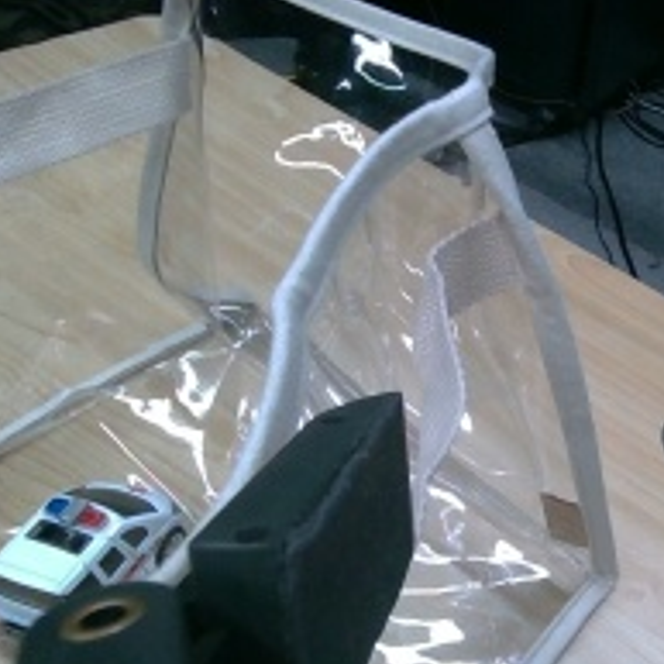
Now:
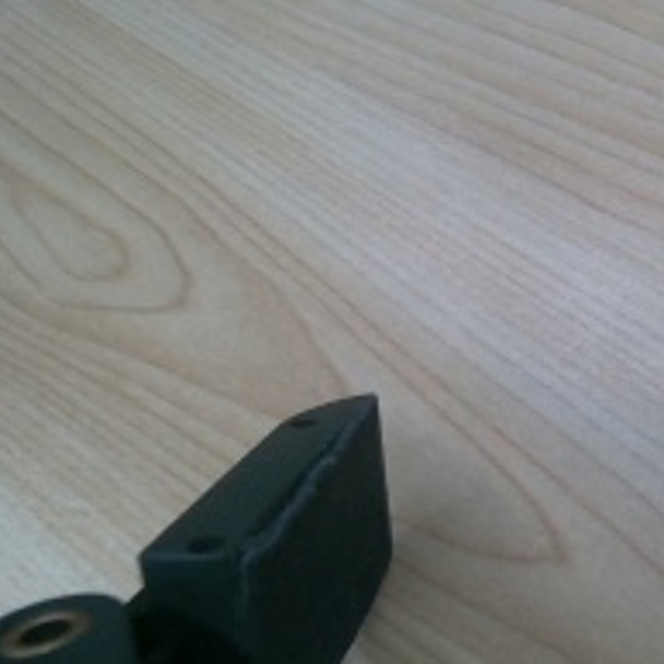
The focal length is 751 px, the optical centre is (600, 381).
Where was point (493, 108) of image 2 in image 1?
out of view
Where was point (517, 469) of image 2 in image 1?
out of view
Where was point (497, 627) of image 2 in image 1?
out of view
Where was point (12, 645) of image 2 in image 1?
on the gripper
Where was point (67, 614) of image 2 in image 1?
on the gripper
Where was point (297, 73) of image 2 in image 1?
out of view
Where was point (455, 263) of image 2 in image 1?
out of view
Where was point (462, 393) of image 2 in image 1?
out of view
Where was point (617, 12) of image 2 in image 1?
out of view
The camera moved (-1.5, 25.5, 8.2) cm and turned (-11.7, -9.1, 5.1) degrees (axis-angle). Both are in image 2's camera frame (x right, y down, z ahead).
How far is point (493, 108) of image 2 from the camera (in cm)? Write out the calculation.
Same point in image 1: out of view, so can't triangulate
Depth by eye ~ 14.8 cm
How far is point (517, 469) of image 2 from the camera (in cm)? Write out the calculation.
Same point in image 1: out of view, so can't triangulate
Depth by eye ~ 11.2 cm
